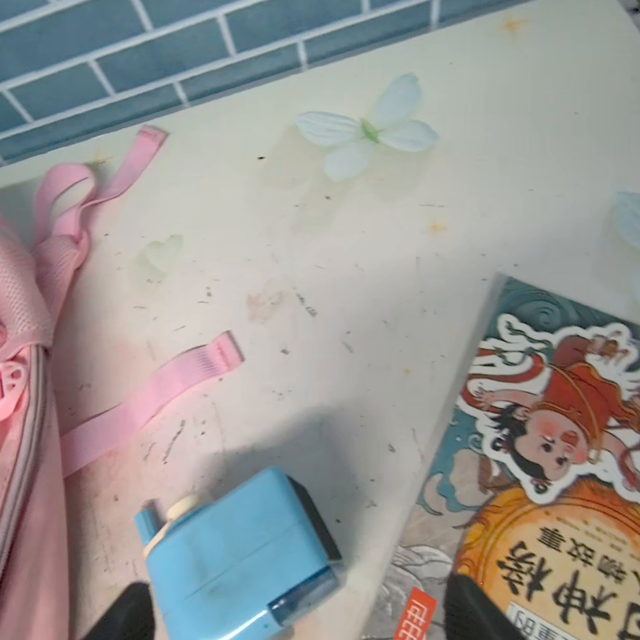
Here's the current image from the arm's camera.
Sideways distance, fingertips to the blue pencil sharpener at 239,563 in inches? Positive means right.
-0.9
How far sideways must you move the gripper to be aligned with the picture book at 632,516 in inches? Use signs: + is right.
+6.8
Please estimate how far the picture book at 632,516 lies ahead of the gripper tips along its pointing axis. In inches, please.
3.8
